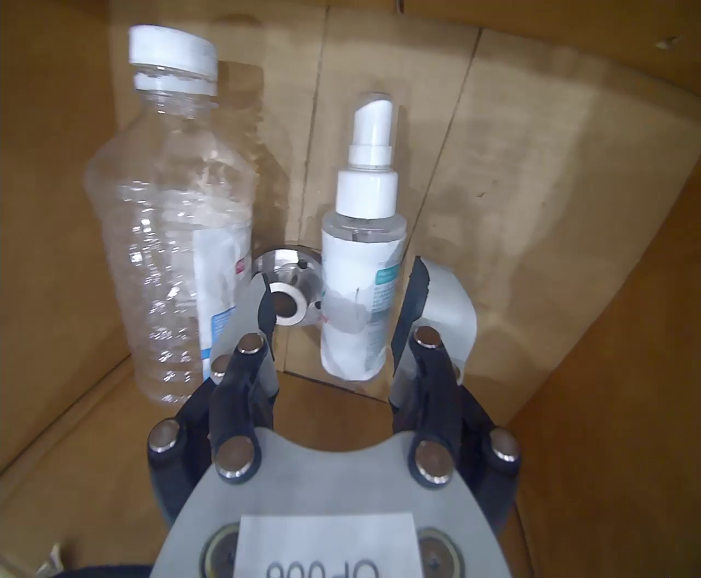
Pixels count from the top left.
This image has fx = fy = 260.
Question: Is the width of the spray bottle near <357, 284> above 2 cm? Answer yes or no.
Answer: Yes

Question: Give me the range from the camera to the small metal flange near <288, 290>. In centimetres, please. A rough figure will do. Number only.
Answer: 14

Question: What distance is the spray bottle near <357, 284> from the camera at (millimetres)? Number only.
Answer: 117

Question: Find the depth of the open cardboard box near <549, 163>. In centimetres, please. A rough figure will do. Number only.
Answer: 11

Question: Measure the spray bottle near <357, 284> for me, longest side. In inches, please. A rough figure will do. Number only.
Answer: 5

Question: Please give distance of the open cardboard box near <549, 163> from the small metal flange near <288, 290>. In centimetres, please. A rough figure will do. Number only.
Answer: 14

